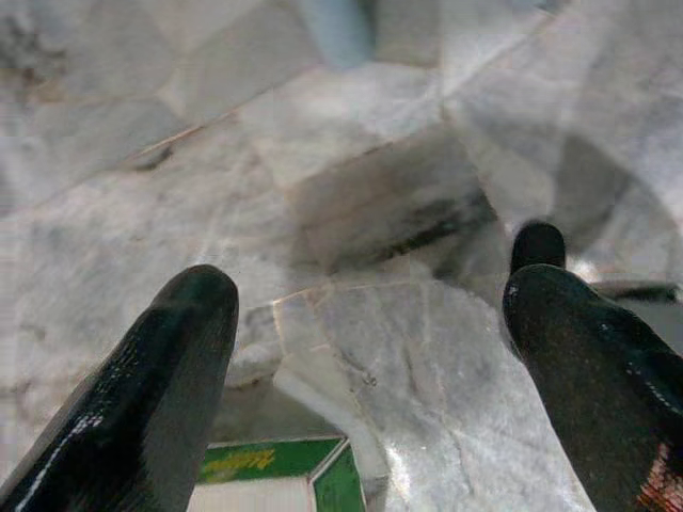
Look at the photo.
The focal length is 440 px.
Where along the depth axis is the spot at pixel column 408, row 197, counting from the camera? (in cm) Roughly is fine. ~64 centimeters.
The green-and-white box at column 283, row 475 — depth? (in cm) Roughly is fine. ~51 centimeters.
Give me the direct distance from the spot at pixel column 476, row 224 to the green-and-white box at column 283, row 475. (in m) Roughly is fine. ~0.41 meters.
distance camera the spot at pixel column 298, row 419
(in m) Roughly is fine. ~0.67 meters.
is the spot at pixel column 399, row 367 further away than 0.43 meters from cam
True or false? True.
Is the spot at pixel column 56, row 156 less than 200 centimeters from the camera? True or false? True.
